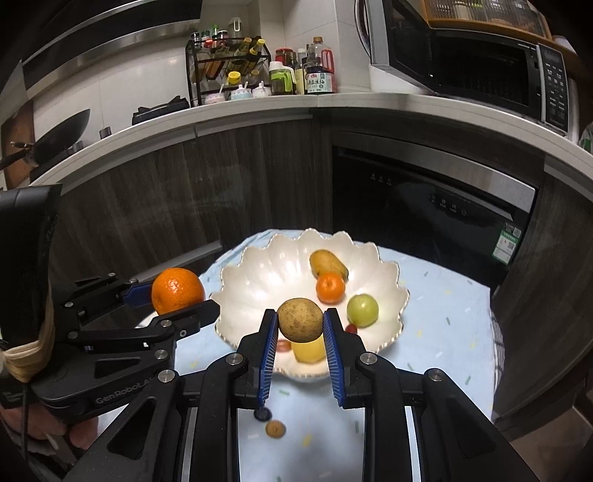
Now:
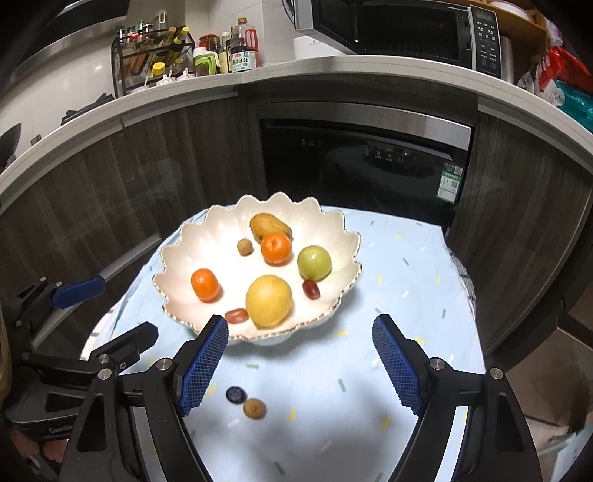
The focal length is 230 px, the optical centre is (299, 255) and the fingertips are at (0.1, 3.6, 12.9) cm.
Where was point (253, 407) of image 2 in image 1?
[275, 428]
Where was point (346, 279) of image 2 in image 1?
[387, 334]
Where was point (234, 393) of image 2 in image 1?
[261, 412]
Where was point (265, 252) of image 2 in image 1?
[319, 290]
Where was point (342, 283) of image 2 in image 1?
[383, 336]
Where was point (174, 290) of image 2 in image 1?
[228, 310]
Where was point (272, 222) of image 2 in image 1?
[331, 261]
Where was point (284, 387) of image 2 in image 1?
[307, 416]
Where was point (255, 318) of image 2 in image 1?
[297, 352]
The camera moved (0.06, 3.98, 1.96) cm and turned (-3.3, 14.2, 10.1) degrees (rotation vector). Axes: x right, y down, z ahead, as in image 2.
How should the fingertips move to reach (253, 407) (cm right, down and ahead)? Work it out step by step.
Same point in image 1: (275, 428)
Lens distortion: too large to triangulate
Depth: about 18.3 cm
Right of the camera: about -4.5 cm
Down from the camera: about 14.7 cm
From the fingertips = (right, down, depth) - fingertips = (-4.5, 14.7, 18.3) - (0.1, 3.6, 12.9) = (-4.6, 11.1, 5.4) cm
Between the fingers? no
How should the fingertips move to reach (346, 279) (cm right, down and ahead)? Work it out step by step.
Same point in image 1: (387, 334)
Lens distortion: too large to triangulate
Depth: about 26.9 cm
Right of the camera = (x - centre x) * depth / focal length = (346 - 299) * 26.9 / 230 = 5.5 cm
Down from the camera = (y - centre y) * depth / focal length = (279 - 255) * 26.9 / 230 = 2.8 cm
From the fingertips = (right, down, depth) - fingertips = (5.5, 2.8, 26.9) - (0.1, 3.6, 12.9) = (5.4, -0.8, 14.0) cm
Between the fingers? no
